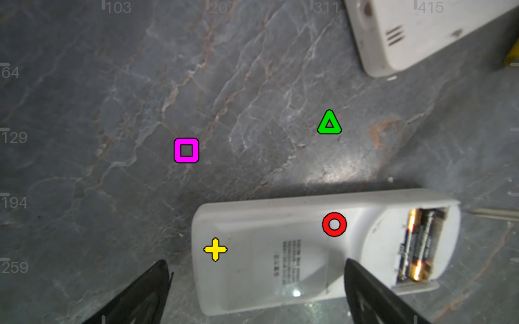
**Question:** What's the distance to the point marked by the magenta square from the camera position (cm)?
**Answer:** 8.9

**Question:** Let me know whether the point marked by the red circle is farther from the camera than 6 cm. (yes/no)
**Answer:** yes

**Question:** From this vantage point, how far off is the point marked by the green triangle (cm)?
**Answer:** 9.6

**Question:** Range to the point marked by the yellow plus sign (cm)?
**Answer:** 8.4

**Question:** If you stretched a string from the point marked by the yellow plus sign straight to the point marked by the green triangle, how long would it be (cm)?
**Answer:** 8.3

